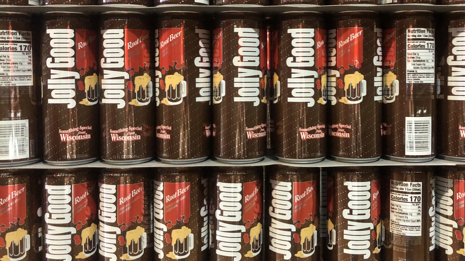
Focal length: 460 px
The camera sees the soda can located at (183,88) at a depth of four hundred seventy-three millimetres.
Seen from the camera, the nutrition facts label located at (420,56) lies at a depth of four hundred seventy-nine millimetres.
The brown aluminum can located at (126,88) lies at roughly four hundred seventy-four millimetres from the camera.
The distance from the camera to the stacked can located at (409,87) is four hundred eighty-two millimetres.
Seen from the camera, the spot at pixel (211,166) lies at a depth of four hundred eighty-two millimetres.
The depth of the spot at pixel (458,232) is four hundred eighty-seven millimetres.
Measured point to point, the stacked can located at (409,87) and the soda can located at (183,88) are two hundred thirty-six millimetres apart.
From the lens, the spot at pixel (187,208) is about four hundred seventy-eight millimetres away.
